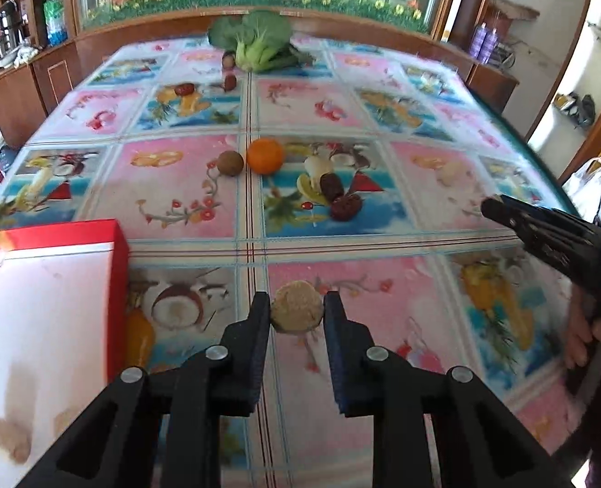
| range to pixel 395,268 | 19.6 centimeters |
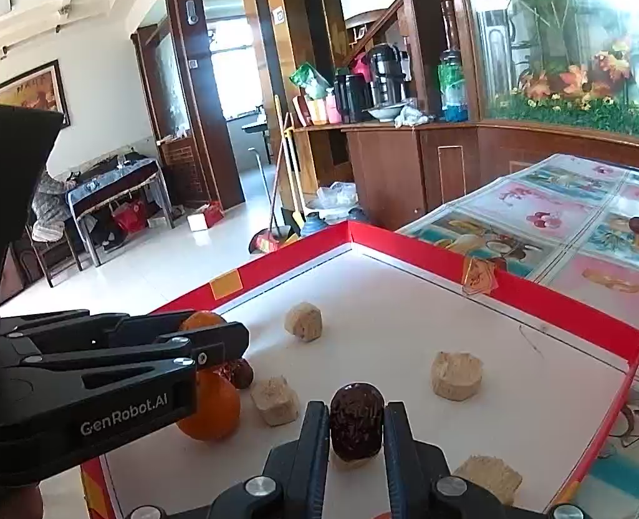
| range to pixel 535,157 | 119.7 centimeters |
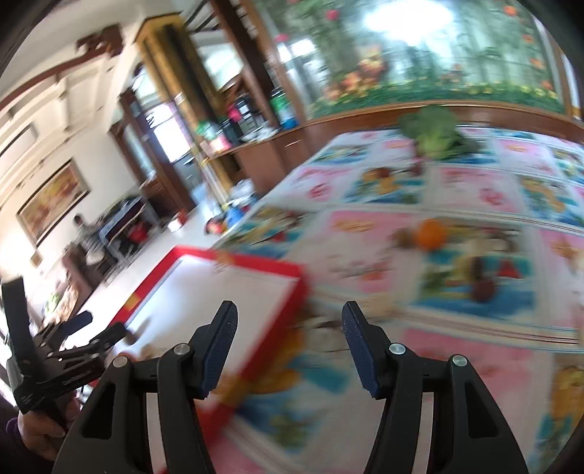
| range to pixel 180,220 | 302.7 centimeters |
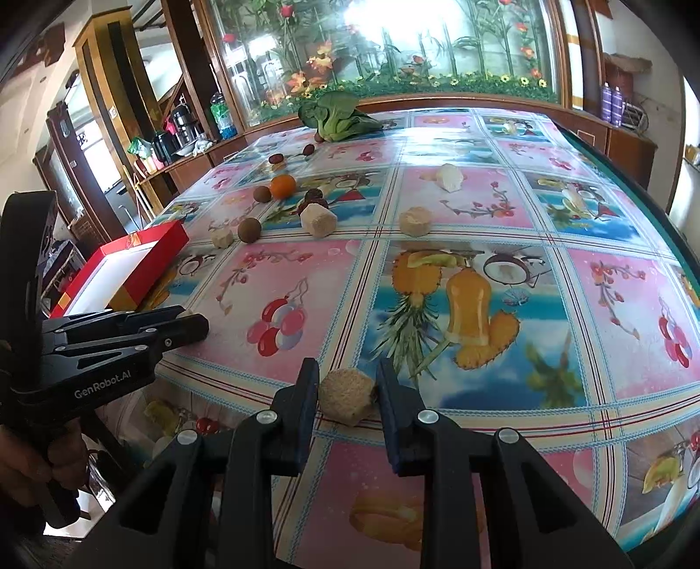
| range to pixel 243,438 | 6.5 centimeters |
